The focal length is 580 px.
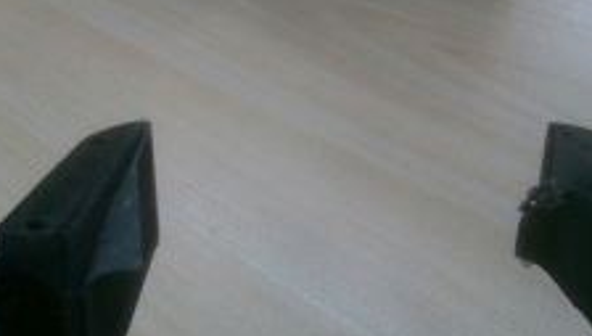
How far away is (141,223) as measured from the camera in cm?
8.8

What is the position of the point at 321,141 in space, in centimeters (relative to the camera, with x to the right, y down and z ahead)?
(0.9, -1.0, 20.5)

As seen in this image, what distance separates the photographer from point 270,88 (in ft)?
0.73

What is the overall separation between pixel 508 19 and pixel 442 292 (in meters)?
0.13

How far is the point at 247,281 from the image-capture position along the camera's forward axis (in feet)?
0.57

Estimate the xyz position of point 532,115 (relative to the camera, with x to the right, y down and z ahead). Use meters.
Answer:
(0.084, -0.019, 0.204)

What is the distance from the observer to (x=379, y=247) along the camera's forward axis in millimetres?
178

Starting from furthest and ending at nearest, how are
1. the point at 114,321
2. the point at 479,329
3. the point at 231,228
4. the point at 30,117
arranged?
the point at 30,117 > the point at 231,228 > the point at 479,329 > the point at 114,321

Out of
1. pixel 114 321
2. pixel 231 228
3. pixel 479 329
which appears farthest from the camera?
pixel 231 228

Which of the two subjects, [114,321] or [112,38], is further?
[112,38]

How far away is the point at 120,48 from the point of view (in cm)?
24.5

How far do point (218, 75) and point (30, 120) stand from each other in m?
0.08

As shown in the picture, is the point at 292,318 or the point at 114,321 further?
the point at 292,318

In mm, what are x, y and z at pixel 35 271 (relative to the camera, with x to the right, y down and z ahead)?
(-30, 12, 68)

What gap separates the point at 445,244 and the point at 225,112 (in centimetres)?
9.3

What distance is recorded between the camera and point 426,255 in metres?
0.17

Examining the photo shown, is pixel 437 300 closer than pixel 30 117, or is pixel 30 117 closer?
pixel 437 300

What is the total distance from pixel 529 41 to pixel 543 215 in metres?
0.15

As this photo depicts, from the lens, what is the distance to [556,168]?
94 millimetres

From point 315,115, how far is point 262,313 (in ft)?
0.25

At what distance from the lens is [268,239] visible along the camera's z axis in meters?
0.18

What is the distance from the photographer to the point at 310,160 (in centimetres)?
20.0
